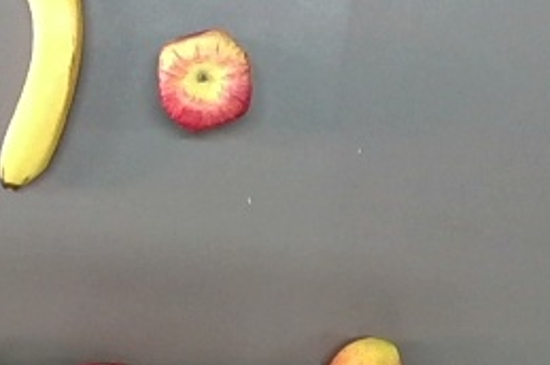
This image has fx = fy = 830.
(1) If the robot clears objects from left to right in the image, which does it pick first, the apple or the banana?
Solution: The banana.
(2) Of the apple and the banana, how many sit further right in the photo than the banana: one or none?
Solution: One.
